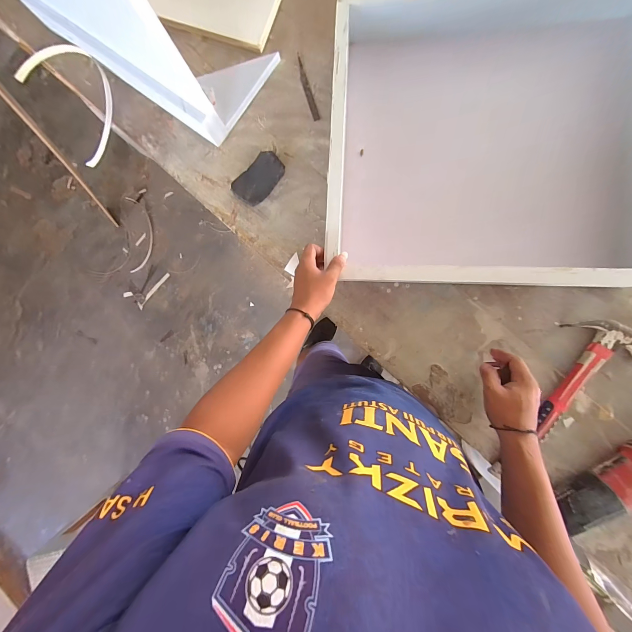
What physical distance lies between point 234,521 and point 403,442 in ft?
0.62

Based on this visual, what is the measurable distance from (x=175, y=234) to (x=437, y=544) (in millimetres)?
1658

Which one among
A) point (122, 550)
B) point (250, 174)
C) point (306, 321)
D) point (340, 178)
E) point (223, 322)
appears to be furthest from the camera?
point (223, 322)

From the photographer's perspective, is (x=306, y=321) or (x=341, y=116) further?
(x=341, y=116)

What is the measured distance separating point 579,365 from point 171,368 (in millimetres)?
1528

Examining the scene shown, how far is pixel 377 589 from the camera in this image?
161mm

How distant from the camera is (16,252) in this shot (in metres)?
1.60

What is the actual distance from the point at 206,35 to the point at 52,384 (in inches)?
70.06

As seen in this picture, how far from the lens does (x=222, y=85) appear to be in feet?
1.89

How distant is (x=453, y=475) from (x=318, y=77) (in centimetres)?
70.4

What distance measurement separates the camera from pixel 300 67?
568mm

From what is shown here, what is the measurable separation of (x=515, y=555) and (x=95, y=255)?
6.427 ft

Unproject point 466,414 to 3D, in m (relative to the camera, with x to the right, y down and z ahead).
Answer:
(0.269, 0.175, 0.506)

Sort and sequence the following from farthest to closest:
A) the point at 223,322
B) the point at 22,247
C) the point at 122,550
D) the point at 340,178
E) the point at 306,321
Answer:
1. the point at 22,247
2. the point at 223,322
3. the point at 340,178
4. the point at 306,321
5. the point at 122,550

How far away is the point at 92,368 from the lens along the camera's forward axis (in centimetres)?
146.7

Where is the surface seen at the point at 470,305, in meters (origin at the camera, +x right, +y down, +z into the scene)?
(0.281, -0.019, 0.515)

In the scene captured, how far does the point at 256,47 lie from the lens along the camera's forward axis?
58.2 cm

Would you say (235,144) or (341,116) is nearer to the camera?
(341,116)

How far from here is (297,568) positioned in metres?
0.16

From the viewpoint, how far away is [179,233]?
4.941 feet

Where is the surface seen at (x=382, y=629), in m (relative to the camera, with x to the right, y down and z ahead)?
(0.034, 0.162, 0.146)

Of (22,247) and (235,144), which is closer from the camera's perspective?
(235,144)

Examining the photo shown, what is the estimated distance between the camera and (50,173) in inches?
65.67
